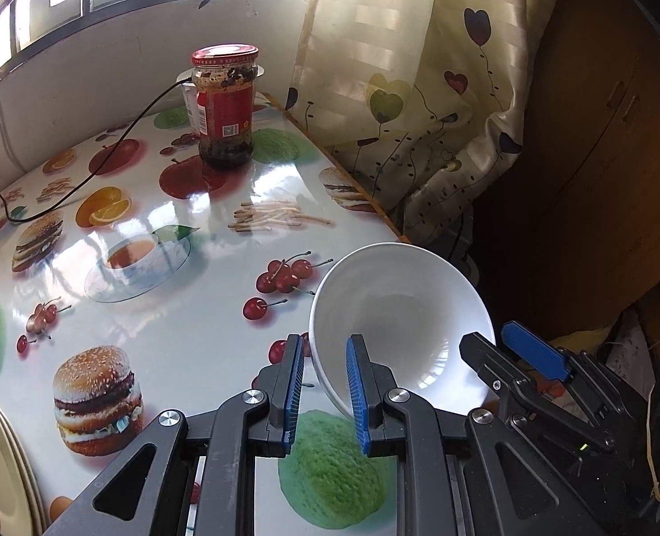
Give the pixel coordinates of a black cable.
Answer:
(100, 166)

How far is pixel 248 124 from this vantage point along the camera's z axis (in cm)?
25.7

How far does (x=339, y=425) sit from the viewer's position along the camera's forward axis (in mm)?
165

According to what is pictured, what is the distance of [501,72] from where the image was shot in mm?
266

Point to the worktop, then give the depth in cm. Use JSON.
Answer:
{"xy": [181, 332], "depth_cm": 17.8}

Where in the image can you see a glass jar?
[226,108]

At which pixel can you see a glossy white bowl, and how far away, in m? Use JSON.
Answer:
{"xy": [398, 327], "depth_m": 0.158}

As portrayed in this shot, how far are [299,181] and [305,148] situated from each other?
0.070 m

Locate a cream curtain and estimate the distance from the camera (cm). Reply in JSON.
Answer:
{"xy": [414, 108], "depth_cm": 35.7}

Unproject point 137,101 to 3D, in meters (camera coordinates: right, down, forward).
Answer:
(-0.314, -0.280, 0.309)

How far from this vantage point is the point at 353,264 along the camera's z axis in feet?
0.481

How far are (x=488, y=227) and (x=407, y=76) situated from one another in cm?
62.2

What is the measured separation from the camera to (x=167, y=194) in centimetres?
24.9

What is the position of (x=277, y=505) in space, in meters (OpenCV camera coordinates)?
(-0.032, 0.153, 0.126)

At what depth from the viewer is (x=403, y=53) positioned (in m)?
0.275

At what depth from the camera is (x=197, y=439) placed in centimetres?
6.1

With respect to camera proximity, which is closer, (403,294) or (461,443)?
(461,443)

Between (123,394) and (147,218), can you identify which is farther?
(147,218)

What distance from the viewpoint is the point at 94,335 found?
0.156 meters

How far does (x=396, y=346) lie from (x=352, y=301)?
0.135 feet

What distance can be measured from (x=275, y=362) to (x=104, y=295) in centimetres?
16.0
